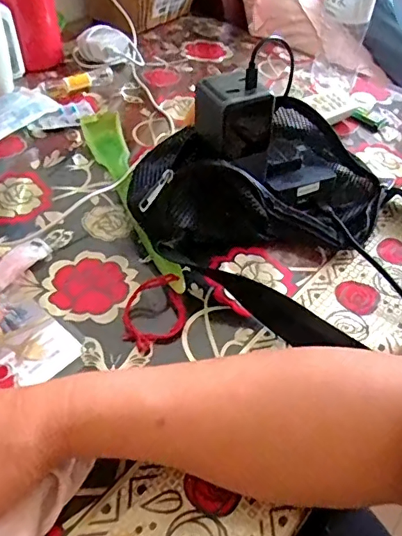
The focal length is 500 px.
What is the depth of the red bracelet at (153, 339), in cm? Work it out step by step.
Opposite edges: (147, 280), (147, 354)
Real size ≈ 5.9 cm
Size in pixels = 354 - 280 = 74 px
Distance from the camera = focal length * real size / size in pixels = 500 * 5.9 / 74 = 39.9 cm
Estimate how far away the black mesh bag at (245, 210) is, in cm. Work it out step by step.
Opposite edges: (127, 206), (376, 177)
Real size ≈ 23.9 cm
Size in pixels = sqrt((376 - 127)^2 + (206 - 177)^2) = 251 px
Distance from the camera = focal length * real size / size in pixels = 500 * 23.9 / 251 = 47.6 cm
